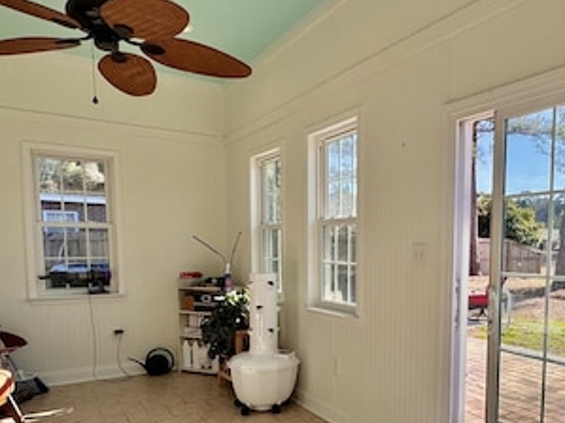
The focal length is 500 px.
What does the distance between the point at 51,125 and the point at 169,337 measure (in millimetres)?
2274

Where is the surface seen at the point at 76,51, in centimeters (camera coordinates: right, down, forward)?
(-175, -135, 520)

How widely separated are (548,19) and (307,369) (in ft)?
9.65

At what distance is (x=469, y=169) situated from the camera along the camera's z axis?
255cm

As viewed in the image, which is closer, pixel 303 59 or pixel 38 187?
pixel 303 59

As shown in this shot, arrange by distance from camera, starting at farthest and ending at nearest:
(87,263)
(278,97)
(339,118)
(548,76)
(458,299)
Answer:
(87,263) > (278,97) > (339,118) > (458,299) > (548,76)

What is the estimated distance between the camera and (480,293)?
13.2ft

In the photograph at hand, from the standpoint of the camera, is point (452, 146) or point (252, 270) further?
point (252, 270)

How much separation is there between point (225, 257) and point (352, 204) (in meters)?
2.32

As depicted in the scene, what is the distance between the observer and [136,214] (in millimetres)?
5435

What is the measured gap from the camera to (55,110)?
205 inches

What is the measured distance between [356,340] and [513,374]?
4.33 ft

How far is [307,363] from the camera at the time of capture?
3940 mm

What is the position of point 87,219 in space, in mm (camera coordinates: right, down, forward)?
(-1820, 149, 5362)

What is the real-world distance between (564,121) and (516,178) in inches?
12.6

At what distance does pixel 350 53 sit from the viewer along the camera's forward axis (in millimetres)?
3500

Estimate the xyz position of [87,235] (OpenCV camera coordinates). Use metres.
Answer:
(-1.83, 0.30, 5.36)

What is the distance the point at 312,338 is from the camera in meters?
3.88

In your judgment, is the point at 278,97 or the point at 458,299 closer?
the point at 458,299

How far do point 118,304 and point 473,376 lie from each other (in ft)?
11.7

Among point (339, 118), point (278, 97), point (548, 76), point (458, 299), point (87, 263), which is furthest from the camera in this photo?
point (87, 263)

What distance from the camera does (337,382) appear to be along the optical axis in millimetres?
3516

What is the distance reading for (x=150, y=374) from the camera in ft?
17.1
